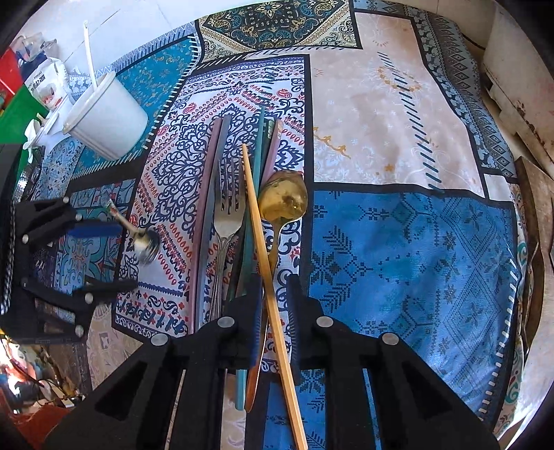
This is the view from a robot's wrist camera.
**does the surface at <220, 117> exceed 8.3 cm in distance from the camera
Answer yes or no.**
Yes.

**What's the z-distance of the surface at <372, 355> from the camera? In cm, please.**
6.0 cm from the camera.

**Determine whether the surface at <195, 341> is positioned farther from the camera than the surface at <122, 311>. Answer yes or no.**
No.

